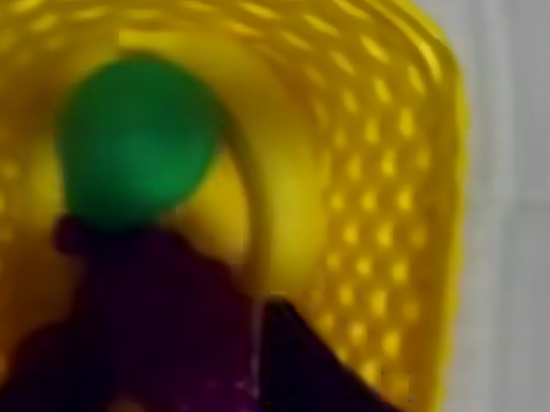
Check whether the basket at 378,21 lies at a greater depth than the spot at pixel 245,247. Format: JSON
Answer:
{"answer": false}
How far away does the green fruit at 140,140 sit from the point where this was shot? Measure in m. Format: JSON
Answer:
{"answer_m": 0.240}
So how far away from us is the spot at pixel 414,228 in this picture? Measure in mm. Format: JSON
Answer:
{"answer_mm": 260}
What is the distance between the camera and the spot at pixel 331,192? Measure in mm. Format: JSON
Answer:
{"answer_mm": 291}
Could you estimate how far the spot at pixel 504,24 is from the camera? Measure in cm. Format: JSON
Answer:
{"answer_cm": 35.3}
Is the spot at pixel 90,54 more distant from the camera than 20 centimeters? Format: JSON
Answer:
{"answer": true}
